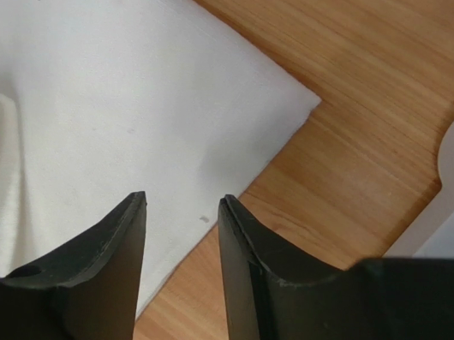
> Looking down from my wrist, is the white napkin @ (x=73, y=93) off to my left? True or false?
true
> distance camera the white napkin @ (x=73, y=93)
Roughly 8.6 in from the viewpoint.
